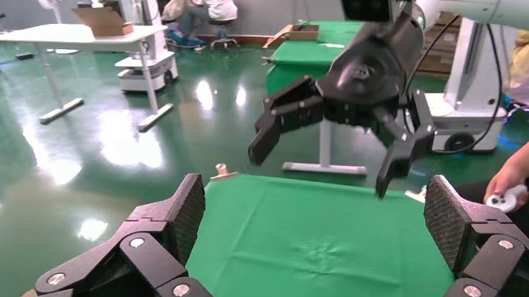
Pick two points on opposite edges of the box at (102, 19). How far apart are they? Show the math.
Real span ≈ 21.1 cm
Opposite edges: (102, 7), (102, 36)
Apparent span = 36 - 7 = 29 px
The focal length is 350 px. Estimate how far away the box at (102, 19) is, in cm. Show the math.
Distance = focal length · real span / apparent span = 350 · 21.1 / 29 = 254.7 cm
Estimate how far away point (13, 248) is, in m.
1.743
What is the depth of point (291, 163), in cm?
229.2
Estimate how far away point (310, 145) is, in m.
2.567
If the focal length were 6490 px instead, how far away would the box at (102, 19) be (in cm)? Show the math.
Distance = focal length · real span / apparent span = 6490 · 21.1 / 29 = 4722.0 cm
